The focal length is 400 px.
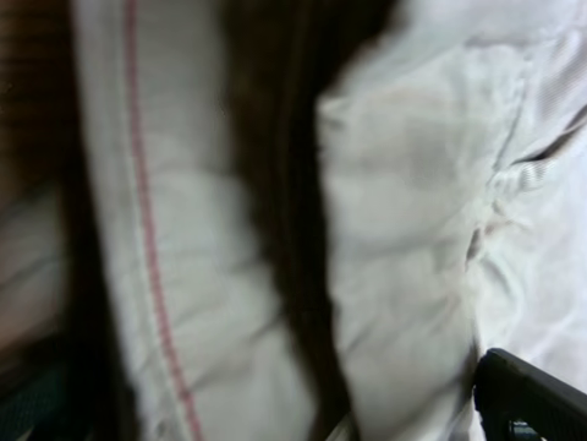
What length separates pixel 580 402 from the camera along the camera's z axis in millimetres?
67

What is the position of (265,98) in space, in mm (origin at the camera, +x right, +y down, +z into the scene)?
(-8, -35, 114)

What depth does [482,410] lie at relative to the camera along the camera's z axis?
94mm

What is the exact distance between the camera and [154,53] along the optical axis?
0.098 meters

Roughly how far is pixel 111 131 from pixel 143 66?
0.018 meters

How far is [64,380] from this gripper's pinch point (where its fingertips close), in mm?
48

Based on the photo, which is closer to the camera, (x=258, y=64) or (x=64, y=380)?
(x=64, y=380)

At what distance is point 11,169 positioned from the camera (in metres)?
0.086

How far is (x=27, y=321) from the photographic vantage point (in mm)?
90

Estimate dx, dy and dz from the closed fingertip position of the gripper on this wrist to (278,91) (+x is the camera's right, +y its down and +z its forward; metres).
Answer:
(-0.003, -0.072, 0.020)

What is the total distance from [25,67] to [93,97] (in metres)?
0.014

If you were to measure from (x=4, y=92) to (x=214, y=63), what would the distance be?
0.161 ft

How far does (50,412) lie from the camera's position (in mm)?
77

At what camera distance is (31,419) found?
71 millimetres

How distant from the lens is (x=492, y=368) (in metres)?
0.090

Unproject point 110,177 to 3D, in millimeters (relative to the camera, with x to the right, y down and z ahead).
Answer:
(-44, -11, 96)

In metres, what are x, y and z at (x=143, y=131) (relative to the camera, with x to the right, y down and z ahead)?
(-0.038, -0.022, 0.099)

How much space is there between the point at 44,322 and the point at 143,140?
49 mm

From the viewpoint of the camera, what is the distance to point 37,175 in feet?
0.290

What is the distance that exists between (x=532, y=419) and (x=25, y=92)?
0.410 ft

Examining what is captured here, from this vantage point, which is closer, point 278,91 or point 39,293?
point 39,293

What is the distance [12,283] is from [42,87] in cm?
4.4

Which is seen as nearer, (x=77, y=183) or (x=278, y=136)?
(x=77, y=183)
